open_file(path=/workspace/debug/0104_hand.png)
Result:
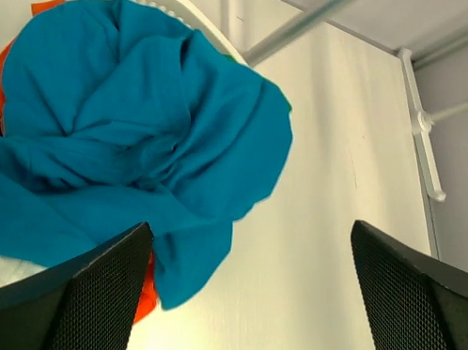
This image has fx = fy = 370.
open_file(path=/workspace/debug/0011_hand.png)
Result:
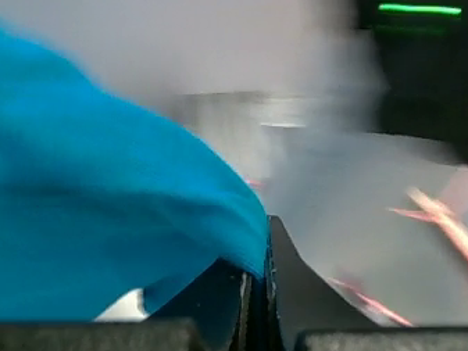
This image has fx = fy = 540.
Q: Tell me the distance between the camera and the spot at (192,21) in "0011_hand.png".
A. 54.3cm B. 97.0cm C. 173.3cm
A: A
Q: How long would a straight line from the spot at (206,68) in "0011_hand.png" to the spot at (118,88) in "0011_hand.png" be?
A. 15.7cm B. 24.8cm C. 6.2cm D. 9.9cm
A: D
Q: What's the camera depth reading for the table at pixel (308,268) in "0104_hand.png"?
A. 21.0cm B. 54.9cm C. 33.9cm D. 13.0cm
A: B
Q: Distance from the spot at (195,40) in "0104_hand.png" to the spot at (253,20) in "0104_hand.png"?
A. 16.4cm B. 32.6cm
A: B
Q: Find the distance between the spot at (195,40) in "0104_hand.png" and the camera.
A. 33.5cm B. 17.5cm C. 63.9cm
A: A
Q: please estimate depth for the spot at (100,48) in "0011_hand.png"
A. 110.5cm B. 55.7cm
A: B
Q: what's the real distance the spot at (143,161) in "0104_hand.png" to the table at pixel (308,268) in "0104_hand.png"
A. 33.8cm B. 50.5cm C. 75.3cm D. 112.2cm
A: A
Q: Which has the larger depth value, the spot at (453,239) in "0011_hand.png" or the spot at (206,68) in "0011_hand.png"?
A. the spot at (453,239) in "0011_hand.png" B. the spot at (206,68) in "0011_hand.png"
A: B
